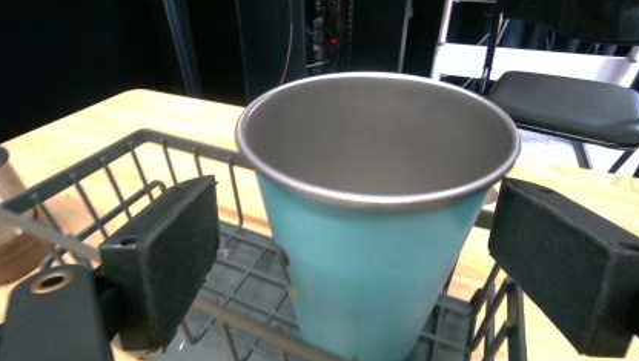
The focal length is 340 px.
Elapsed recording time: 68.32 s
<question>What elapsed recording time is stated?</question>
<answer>68.32 seconds</answer>
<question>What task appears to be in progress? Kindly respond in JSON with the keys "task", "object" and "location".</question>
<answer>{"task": "placing a cup into a basket or picking it up from one", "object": "teal cup", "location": "dark wire basket"}</answer>
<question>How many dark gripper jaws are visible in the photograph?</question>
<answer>Two dark gripper jaws are visible.</answer>
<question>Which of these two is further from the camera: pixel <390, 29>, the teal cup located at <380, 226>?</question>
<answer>pixel <390, 29></answer>
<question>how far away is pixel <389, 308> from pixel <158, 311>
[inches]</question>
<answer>2.8 inches</answer>
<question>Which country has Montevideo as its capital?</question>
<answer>Montevideo is the capital of Uruguay.</answer>
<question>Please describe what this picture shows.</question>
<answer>The picture shows a teal cup with a silver rim between dark gripper jaws, above or inside a dark wire basket on a light wooden table.</answer>
